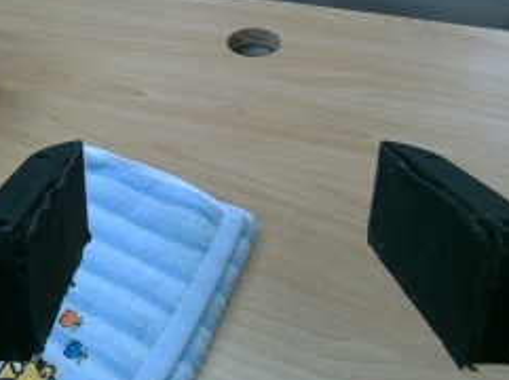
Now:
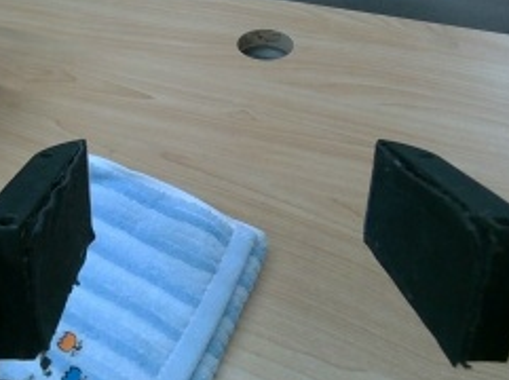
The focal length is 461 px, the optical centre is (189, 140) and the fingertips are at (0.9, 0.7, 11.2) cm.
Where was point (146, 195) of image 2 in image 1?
[141, 182]
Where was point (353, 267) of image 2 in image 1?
[339, 245]
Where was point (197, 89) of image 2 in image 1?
[189, 85]
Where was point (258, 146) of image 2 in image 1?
[248, 137]
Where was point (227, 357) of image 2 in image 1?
[219, 330]
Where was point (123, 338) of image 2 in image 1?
[121, 314]
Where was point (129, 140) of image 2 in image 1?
[125, 134]
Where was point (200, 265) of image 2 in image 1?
[193, 245]
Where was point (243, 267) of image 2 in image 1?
[234, 246]
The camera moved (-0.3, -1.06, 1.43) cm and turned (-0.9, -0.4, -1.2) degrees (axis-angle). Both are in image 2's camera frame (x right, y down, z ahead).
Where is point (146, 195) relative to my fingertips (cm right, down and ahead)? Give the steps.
Match in image 1: (141, 182)
Lens distortion: small
Without the rotation = (141, 182) rotated by (0.9, 0.4, 1.2) degrees = (144, 174)
Disparity in y = 174 - 195 = -21 px
Pixels from centre = 174 - 140 = 34 px
Depth = (focal length * move down - pixels from centre * move ahead) / disparity = (461 * (-1.06) - 34 * 1.43) / (-21) = (-488.66 - 48.62) / (-21) = -537.28 / (-21) = 25.6 cm
Right of the camera = (x - centre x) * depth / focal length = (146 - 189) * 25.6 / 461 = -2.4 cm
Down from the camera = (y - centre y) * depth / focal length = (195 - 140) * 25.6 / 461 = 3.1 cm
From the fingertips = (right, down, depth) - fingertips = (-2.4, 3.1, 25.6) - (0.9, 0.7, 11.2) = (-3.3, 2.4, 14.4) cm
Is that point where the fingertips would close? no
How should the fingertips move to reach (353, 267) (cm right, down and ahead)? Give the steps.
Match in image 1: (339, 245)
Lens distortion: small
Without the rotation = (339, 245) rotated by (0.9, 0.4, 1.2) degrees = (340, 241)
Disparity in y = 241 - 267 = -26 px
Pixels from centre = 241 - 140 = 101 px
Depth = (focal length * move down - pixels from centre * move ahead) / disparity = (461 * (-1.06) - 101 * 1.43) / (-26) = (-488.66 - 144.43) / (-26) = -633.09 / (-26) = 24.3 cm
Right of the camera = (x - centre x) * depth / focal length = (353 - 189) * 24.3 / 461 = 8.6 cm
Down from the camera = (y - centre y) * depth / focal length = (267 - 140) * 24.3 / 461 = 6.7 cm
From the fingertips = (right, down, depth) - fingertips = (8.6, 6.7, 24.3) - (0.9, 0.7, 11.2) = (7.7, 6.0, 13.1) cm
Is that point where the fingertips would close? no
